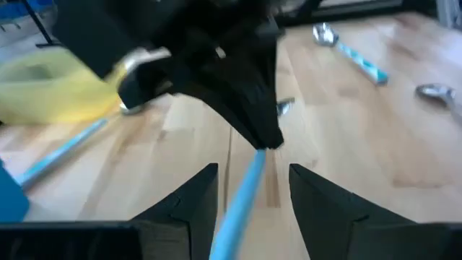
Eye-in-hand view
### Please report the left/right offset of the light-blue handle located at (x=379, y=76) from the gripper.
17.2 centimetres right

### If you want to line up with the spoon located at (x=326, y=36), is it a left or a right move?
right

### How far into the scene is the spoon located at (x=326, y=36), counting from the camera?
roughly 40.4 centimetres

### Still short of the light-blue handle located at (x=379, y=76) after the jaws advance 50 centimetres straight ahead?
no

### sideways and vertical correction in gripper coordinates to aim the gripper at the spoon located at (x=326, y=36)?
15.1 centimetres right and 7.4 centimetres up

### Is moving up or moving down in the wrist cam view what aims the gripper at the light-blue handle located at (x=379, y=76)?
up

